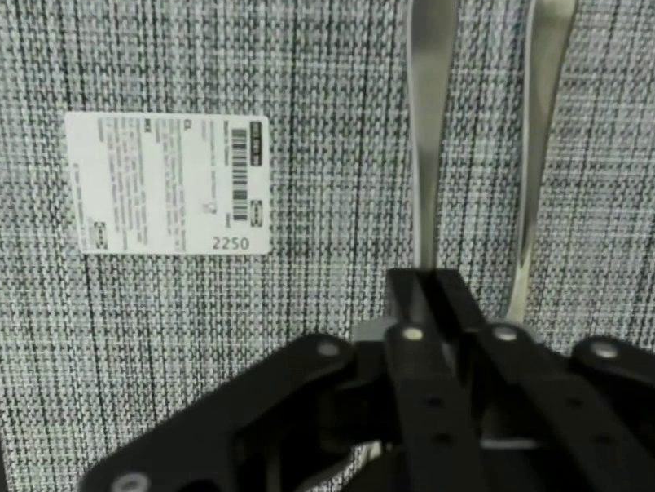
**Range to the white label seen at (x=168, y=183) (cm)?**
approximately 18.5 cm

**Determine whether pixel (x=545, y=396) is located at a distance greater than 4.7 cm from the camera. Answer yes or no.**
yes

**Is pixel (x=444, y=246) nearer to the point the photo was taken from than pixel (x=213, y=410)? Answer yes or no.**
no

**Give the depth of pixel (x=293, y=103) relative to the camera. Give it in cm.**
approximately 18.0 cm

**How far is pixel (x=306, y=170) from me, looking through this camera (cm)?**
approximately 18.7 cm

